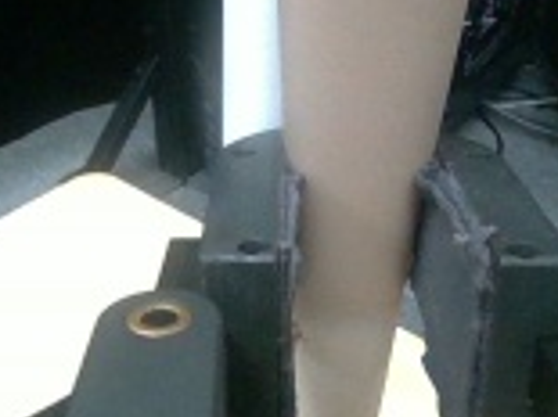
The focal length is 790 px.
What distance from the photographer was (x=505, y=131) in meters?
1.919

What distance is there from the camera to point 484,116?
1.977 meters

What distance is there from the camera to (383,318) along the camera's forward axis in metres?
0.103

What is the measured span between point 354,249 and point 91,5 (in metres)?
1.621

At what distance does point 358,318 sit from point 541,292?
3.0 centimetres

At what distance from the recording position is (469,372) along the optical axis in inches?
3.14

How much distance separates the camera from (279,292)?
76 millimetres

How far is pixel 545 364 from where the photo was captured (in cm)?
7.5

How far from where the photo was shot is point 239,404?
3.13 inches

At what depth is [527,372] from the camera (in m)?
0.078

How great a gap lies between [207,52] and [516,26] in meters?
0.862

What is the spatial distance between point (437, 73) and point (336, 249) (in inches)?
0.95

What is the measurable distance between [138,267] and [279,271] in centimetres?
51.5

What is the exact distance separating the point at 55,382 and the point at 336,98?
0.448 metres

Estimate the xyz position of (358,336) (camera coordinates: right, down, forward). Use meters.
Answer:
(0.010, 0.017, 0.103)

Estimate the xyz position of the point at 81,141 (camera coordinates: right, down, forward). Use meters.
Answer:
(-0.437, -0.149, 1.722)

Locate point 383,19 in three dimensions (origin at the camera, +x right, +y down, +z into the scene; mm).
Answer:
(10, -19, 76)

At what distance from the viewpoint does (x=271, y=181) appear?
8.9 centimetres
